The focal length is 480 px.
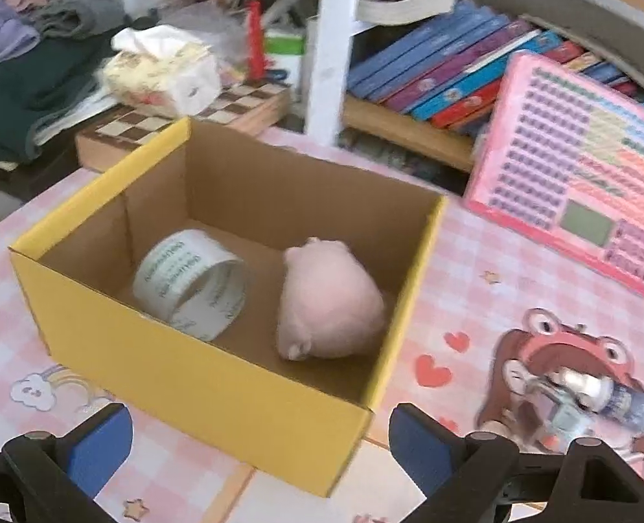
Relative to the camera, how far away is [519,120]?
21.06 inches

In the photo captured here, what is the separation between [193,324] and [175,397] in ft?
0.286

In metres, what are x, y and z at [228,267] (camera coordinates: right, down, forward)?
(-0.071, 0.004, 0.365)

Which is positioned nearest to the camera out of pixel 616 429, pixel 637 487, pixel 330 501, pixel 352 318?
pixel 637 487

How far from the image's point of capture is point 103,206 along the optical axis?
33.4 centimetres

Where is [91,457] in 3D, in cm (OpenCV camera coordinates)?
(-5.2, 4.5, 9.6)

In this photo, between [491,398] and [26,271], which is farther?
[491,398]

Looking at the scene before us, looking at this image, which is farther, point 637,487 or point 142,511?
point 142,511

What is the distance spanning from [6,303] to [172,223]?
17.5cm

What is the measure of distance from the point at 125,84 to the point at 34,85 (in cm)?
14.5

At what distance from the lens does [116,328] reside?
255 mm

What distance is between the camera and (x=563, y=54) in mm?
522

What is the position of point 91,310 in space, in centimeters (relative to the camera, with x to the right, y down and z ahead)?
(-13.0, 2.7, 25.4)

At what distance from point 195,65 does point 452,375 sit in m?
0.430

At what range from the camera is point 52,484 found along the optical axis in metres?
0.064

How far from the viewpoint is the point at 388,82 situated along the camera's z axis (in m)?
0.650

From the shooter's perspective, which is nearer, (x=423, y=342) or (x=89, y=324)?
(x=89, y=324)

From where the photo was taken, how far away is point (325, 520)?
0.282m

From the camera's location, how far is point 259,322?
393 mm

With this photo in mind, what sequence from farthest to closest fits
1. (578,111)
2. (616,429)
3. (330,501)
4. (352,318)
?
(578,111) → (616,429) → (352,318) → (330,501)

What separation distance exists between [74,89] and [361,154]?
15.87 inches

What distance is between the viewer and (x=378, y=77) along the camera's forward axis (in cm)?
65.2

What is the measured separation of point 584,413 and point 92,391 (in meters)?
0.366
